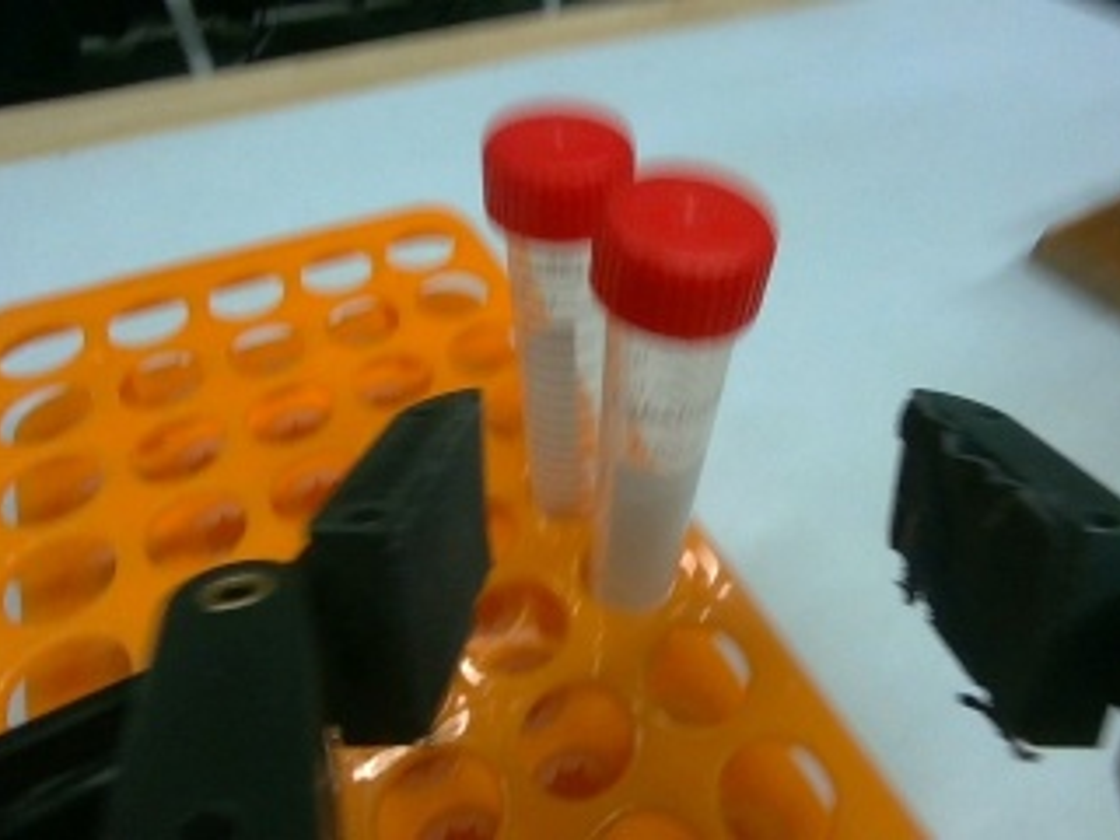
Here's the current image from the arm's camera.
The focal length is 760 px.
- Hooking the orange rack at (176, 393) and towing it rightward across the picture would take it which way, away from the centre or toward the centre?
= toward the centre
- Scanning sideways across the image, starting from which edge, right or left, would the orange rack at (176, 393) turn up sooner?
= left
